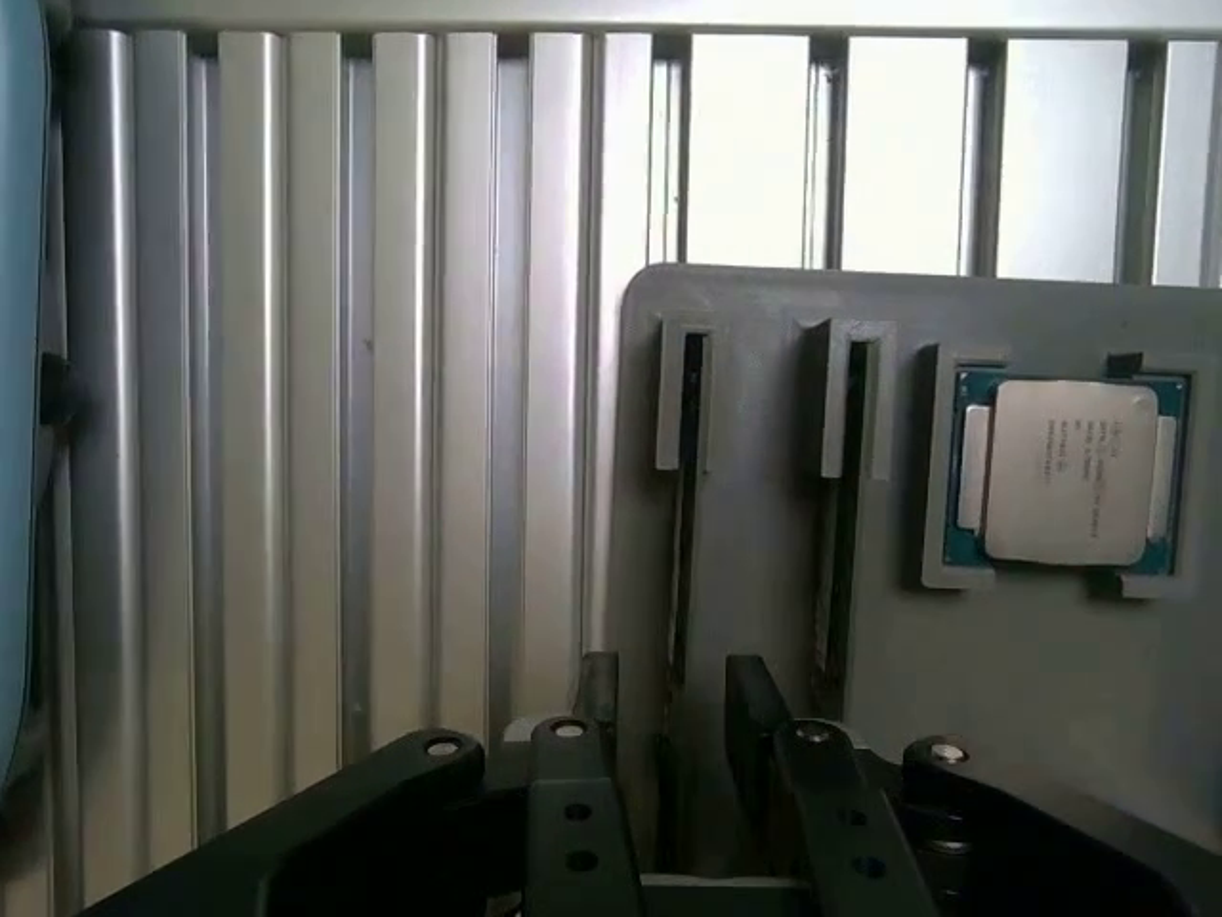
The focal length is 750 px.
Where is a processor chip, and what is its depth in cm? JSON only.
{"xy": [1072, 449], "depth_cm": 17.0}
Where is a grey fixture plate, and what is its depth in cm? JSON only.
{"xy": [1079, 679], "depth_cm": 18.7}
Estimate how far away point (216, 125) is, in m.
0.195
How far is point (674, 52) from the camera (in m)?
0.191
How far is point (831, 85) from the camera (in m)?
0.191
